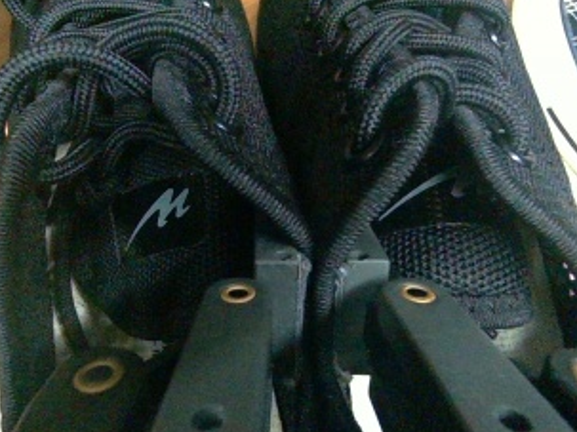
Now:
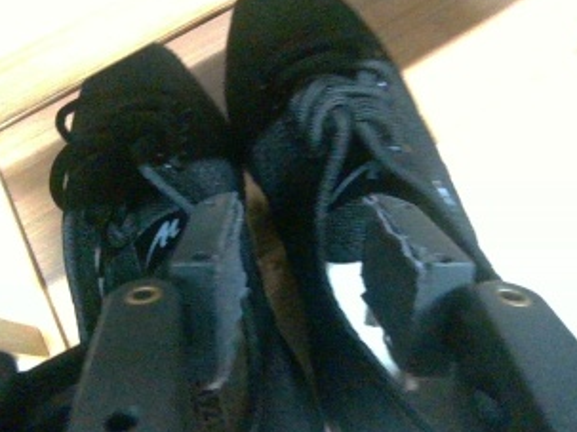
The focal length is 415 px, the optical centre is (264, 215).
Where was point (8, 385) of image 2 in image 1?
on the gripper
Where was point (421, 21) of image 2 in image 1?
out of view
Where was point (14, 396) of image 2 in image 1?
on the gripper
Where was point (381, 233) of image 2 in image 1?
on the gripper
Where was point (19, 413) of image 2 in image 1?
on the gripper
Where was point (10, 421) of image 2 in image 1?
on the gripper
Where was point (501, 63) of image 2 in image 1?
out of view
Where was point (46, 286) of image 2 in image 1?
out of view
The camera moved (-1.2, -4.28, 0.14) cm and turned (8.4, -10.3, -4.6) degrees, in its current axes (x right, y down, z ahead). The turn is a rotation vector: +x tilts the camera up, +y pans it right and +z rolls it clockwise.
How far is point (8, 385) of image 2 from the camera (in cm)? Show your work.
In image 1: it moves with the camera, so can't triangulate
Depth by eye ≈ 5.7 cm
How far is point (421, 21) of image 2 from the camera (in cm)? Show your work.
In image 1: out of view, so can't triangulate
Depth by eye ≈ 29.9 cm
